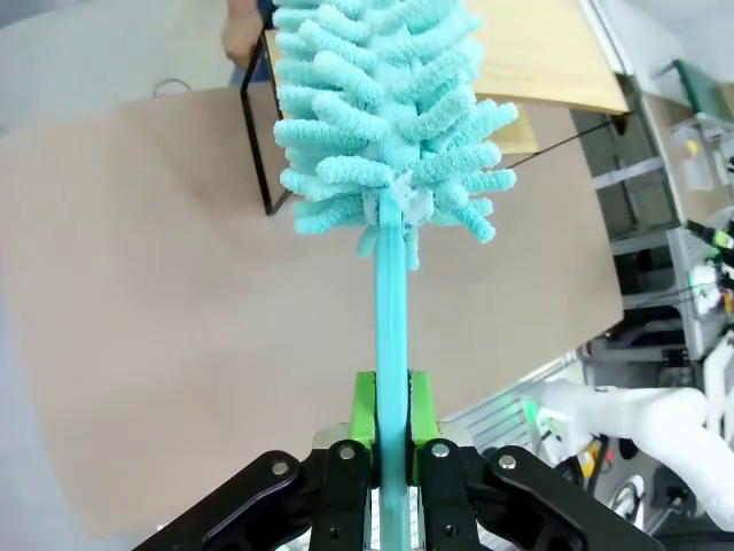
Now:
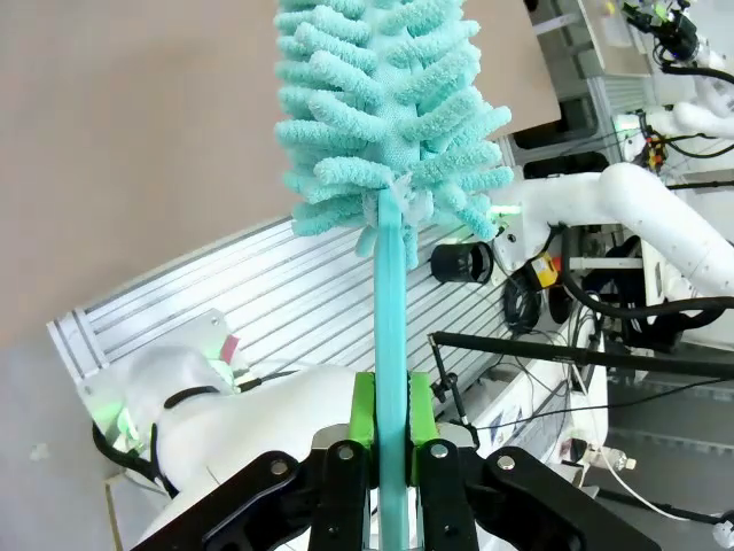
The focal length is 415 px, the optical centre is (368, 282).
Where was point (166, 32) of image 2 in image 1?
[220, 303]
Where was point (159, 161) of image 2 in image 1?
[223, 421]
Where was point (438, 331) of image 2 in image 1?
hidden
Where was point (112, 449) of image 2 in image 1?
out of view
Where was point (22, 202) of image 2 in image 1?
[114, 446]
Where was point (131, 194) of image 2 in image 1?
[201, 446]
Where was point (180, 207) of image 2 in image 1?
[241, 455]
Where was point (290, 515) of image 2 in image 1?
on the gripper
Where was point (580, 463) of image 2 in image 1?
out of view
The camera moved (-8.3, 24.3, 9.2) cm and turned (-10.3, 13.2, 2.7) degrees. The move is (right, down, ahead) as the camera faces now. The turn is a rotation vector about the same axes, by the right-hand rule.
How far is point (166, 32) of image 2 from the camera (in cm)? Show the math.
In image 1: (220, 303)
Lens distortion: too large to triangulate
Depth by eye ~ 38.7 cm
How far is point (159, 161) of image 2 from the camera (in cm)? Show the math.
In image 1: (223, 421)
Lens distortion: too large to triangulate
Depth by eye ~ 40.2 cm
